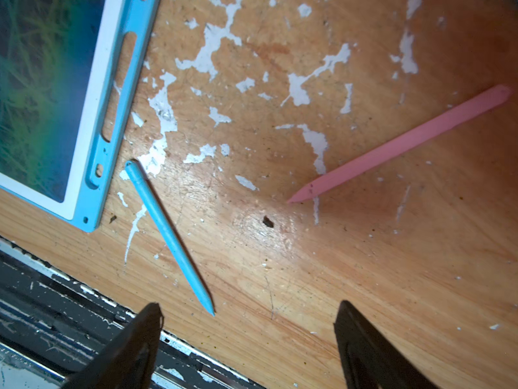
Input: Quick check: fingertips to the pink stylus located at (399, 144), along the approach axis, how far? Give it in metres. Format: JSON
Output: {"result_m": 0.056}
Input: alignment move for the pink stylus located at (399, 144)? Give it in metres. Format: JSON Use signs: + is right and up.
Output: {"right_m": 0.081, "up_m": 0.055}
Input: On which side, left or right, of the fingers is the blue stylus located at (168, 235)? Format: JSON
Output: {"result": "left"}
